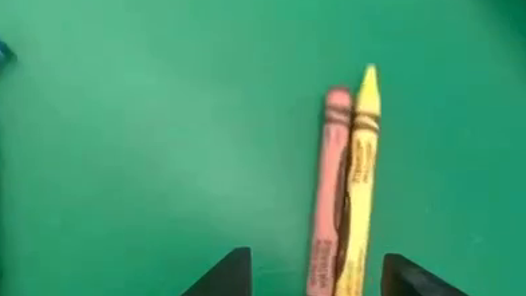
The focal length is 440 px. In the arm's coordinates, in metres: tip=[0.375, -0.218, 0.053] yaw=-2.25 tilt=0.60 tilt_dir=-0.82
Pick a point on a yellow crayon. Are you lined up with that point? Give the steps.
Yellow crayon: at (355, 210)
Spot straight below the gripper: (314, 275)
Error right in the picture ≈ 0.012 m
Error up in the picture ≈ 0.019 m
Picture right, in the arm's axes = (cos(yaw), sin(yaw)) = (cos(-2.25), sin(-2.25)) = (-0.628, -0.778)
Picture up, in the arm's axes = (-sin(yaw), cos(yaw)) = (0.778, -0.628)
Move = error right × picture right + error up × picture up = 0.012 × (-0.628, -0.778) + 0.019 × (0.778, -0.628) = (0.007, -0.021) m
Goal = tip + move = (0.375, -0.218) + (0.007, -0.021) = (0.382, -0.239) m
Length of the move = √(0.007² + (-0.021)²) = 0.022 m
Lined up (within 0.02 m)? 0.022 ≥ 0.02, so no
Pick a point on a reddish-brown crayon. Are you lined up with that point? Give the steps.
Reddish-brown crayon: at (321, 225)
Spot straight below the gripper: (314, 275)
Error right in the picture ≈ 0.003 m
Error up in the picture ≈ 0.014 m
Picture right, in the arm's axes = (cos(yaw), sin(yaw)) = (cos(-2.25), sin(-2.25)) = (-0.628, -0.778)
Picture up, in the arm's axes = (-sin(yaw), cos(yaw)) = (0.778, -0.628)
Move = error right × picture right + error up × picture up = 0.003 × (-0.628, -0.778) + 0.014 × (0.778, -0.628) = (0.009, -0.011) m
Goal = tip + move = (0.375, -0.218) + (0.009, -0.011) = (0.384, -0.229) m
Length of the move = √(0.009² + (-0.011)²) = 0.014 m
Lined up (within 0.02 m)? 0.014 < 0.02, so yes
